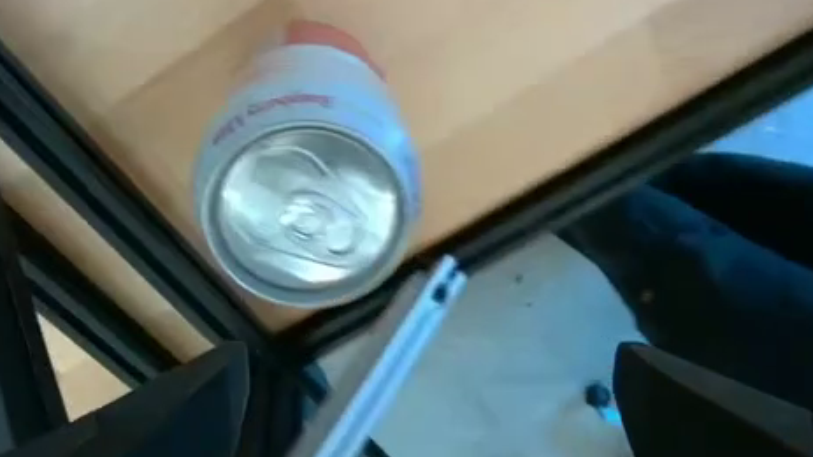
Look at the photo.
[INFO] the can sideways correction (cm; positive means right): -2.8
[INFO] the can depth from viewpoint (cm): 15.1
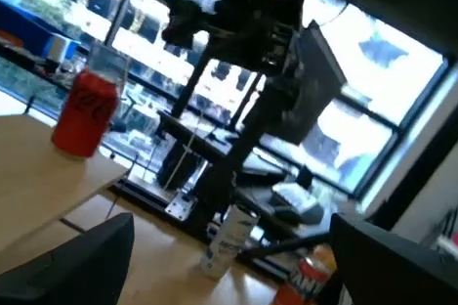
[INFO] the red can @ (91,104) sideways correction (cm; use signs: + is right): -16.3
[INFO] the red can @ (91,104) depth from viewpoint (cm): 43.7
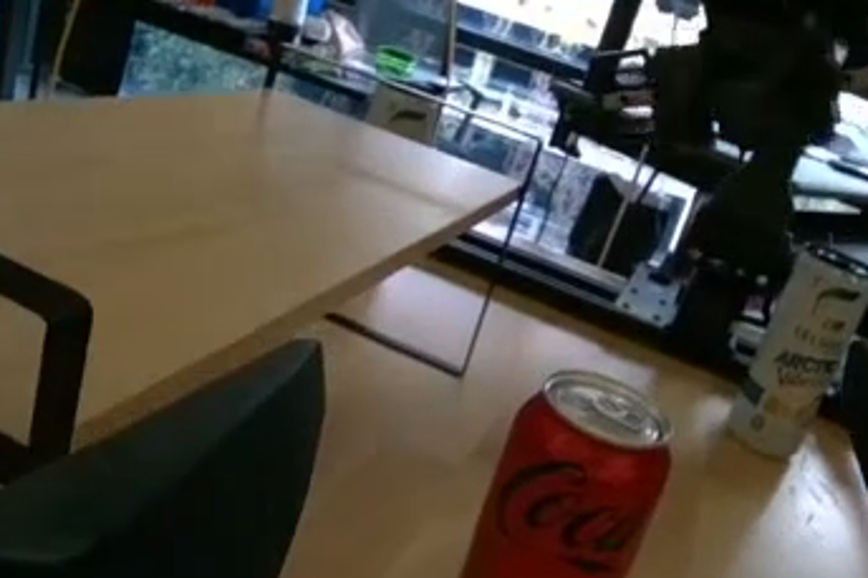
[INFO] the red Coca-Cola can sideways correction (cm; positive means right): 1.9
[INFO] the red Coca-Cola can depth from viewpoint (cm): 29.9
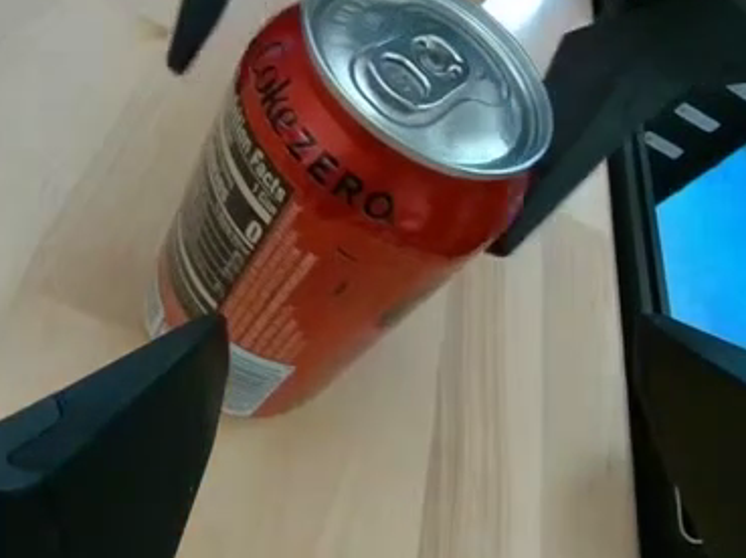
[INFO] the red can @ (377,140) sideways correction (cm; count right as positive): -0.9
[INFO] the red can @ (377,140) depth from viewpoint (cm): 11.5
